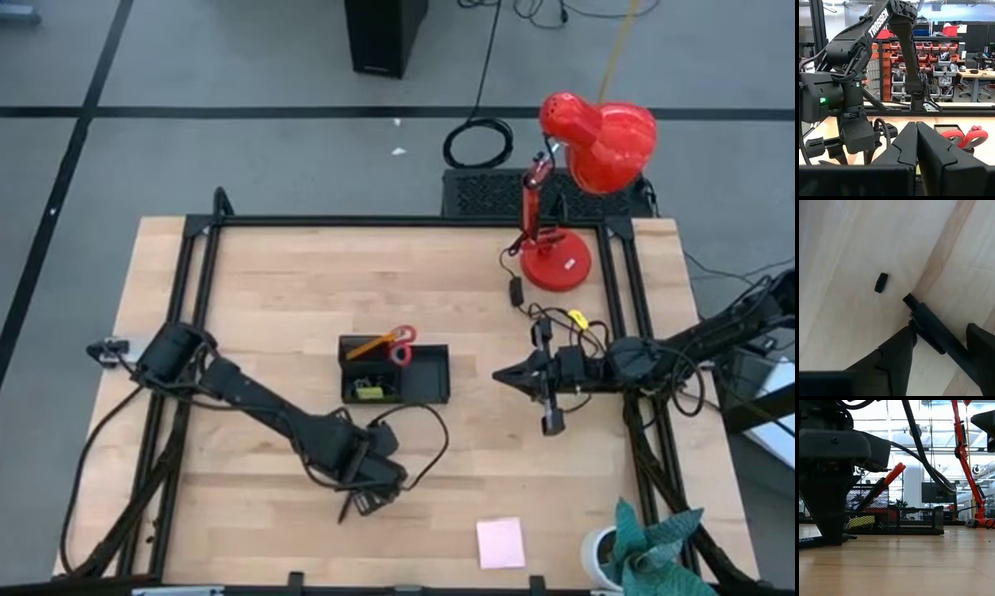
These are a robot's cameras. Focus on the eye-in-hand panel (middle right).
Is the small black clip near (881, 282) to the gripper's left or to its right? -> left
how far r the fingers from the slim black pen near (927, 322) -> 13mm
